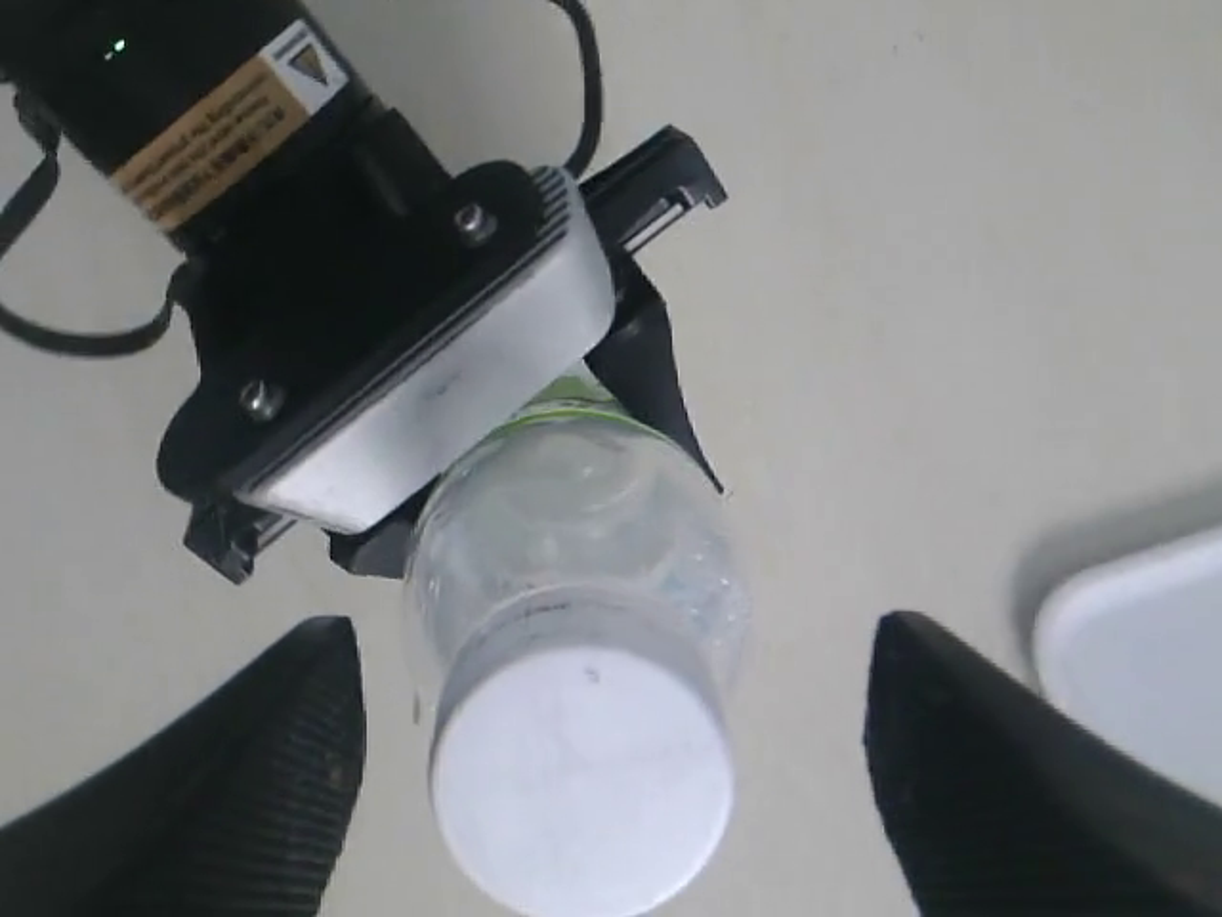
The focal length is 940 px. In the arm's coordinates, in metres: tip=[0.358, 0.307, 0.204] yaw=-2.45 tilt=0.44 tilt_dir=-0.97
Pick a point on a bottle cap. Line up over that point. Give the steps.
Bottle cap: at (583, 774)
Spot straight below the gripper: (620, 687)
Offset right in the image ≈ -0.005 m
Offset up in the image ≈ -0.010 m
Image right, in the arm's axes = (cos(yaw), sin(yaw)) = (cos(-2.45), sin(-2.45)) = (-0.770, -0.638)
Image up, in the arm's axes = (-sin(yaw), cos(yaw)) = (0.638, -0.770)
Move = offset right × image right + offset up × image up = -0.005 × (-0.770, -0.638) + (-0.010) × (0.638, -0.770) = (-0.003, 0.011) m
New position = tip + move = (0.358, 0.307) + (-0.003, 0.011) = (0.355, 0.318) m
Length of the move = √((-0.003)² + 0.011²) = 0.011 m
Lined up already (within 0.02 m)? 0.011 < 0.02, so yes
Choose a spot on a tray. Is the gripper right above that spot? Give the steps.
Tray: at (1146, 633)
Spot straight below the gripper: (620, 687)
Offset right in the image ≈ 0.223 m
Offset up in the image ≈ -0.021 m (as if seen from straight overhead; perspective puts the point's pixel above the landing spot)
Image right, in the arm's axes = (cos(yaw), sin(yaw)) = (cos(-2.45), sin(-2.45)) = (-0.770, -0.638)
Image up, in the arm's axes = (-sin(yaw), cos(yaw)) = (0.638, -0.770)
Move = offset right × image right + offset up × image up = 0.223 × (-0.770, -0.638) + (-0.021) × (0.638, -0.770) = (-0.185, -0.126) m
New position = tip + move = (0.358, 0.307) + (-0.185, -0.126) = (0.173, 0.181) m
Length of the move = √((-0.185)² + (-0.126)²) = 0.224 m
Lined up (within 0.02 m)? 0.224 ≥ 0.02, so no
